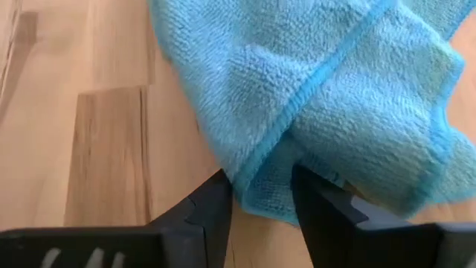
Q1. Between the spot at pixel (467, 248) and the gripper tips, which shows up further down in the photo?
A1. the spot at pixel (467, 248)

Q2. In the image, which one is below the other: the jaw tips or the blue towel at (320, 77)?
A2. the jaw tips

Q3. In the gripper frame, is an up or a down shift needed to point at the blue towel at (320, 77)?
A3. up

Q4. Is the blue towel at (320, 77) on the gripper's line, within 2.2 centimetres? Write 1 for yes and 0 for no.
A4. 0

